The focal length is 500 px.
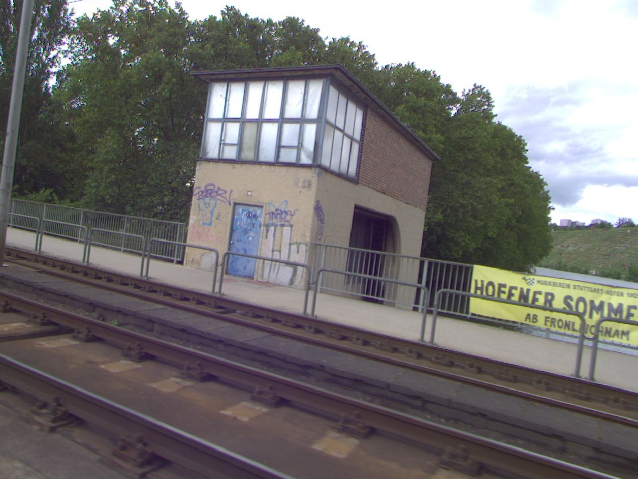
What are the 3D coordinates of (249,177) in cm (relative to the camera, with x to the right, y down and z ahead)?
(-192, -165, 1363)

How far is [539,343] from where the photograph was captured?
1000 cm

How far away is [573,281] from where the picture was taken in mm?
10460

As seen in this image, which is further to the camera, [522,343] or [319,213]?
[319,213]

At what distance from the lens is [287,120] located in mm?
13272

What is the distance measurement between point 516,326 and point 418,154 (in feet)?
38.7

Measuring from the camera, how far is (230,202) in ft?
45.4

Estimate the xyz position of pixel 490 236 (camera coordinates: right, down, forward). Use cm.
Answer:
(2164, -37, 6744)

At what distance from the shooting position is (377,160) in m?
16.7

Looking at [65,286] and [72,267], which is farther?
[72,267]

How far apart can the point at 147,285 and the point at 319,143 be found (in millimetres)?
7164

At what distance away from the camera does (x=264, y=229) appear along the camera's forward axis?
43.9 ft

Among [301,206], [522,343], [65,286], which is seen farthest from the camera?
[301,206]

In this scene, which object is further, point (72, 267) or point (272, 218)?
point (272, 218)

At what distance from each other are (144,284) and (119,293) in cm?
181

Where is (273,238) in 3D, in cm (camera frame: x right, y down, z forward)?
(-124, -2, 1327)

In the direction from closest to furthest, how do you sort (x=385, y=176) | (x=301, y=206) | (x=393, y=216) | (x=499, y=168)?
1. (x=301, y=206)
2. (x=385, y=176)
3. (x=393, y=216)
4. (x=499, y=168)

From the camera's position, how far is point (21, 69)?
7.29 m

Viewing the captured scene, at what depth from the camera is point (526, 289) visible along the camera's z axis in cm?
1075

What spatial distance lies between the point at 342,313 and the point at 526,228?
249 feet

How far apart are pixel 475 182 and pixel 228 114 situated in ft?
154

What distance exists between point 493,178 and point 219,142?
54132 mm

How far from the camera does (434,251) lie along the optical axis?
62.9 m
